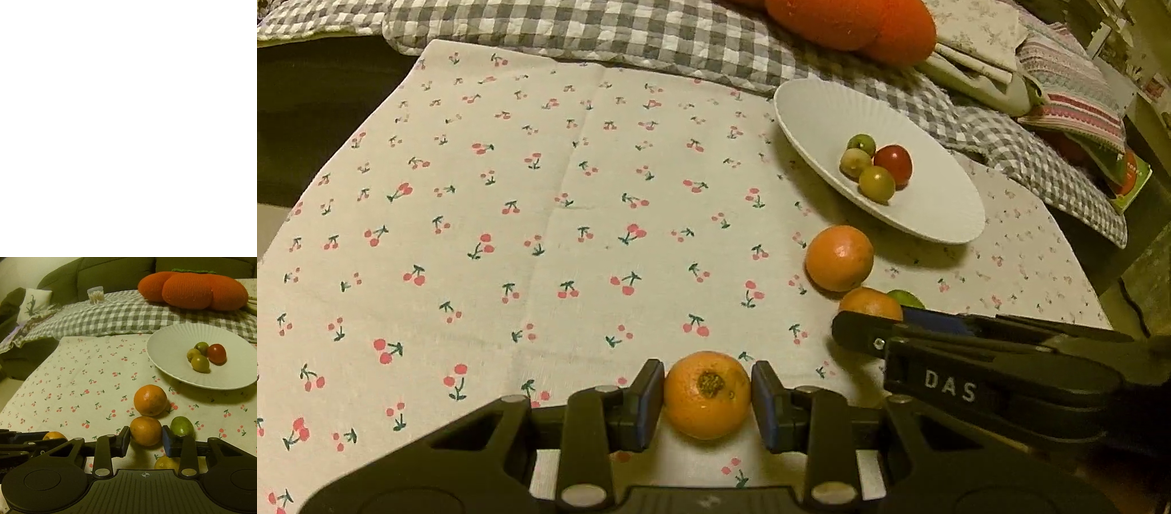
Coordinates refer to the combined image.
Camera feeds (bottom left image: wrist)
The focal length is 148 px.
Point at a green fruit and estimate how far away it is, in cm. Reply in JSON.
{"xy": [182, 425], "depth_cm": 15.4}
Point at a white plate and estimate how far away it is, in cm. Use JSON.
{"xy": [165, 367], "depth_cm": 20.8}
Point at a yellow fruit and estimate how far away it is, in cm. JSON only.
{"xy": [166, 462], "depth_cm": 12.8}
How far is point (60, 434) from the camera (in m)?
0.143
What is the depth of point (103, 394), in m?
0.233
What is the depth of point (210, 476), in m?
0.052
